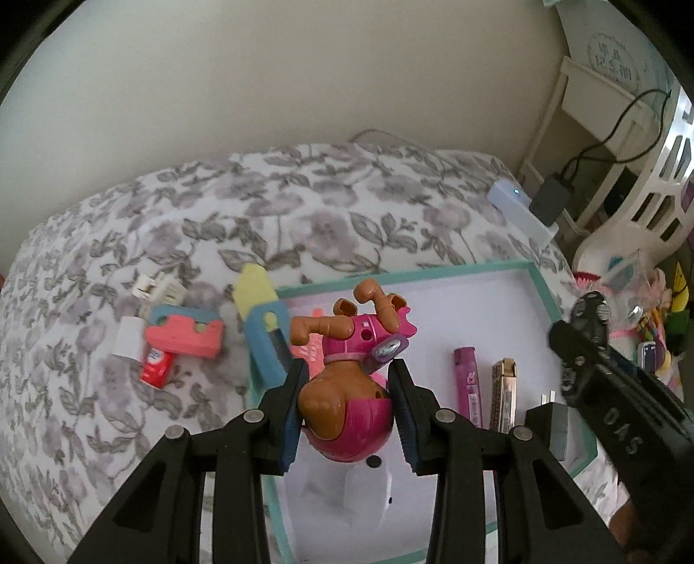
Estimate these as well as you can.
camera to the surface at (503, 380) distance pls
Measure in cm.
Its depth is about 18.7 centimeters.
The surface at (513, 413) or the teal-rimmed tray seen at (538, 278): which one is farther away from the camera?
The teal-rimmed tray seen at (538, 278) is the farther one.
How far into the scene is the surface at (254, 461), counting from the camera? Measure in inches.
Estimated at 2.4 inches.
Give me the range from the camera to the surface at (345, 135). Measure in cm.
I'd estimate 40.5 centimeters.
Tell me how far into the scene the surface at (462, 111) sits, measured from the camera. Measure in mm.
Estimated at 360 millimeters.
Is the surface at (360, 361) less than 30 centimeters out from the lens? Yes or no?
yes
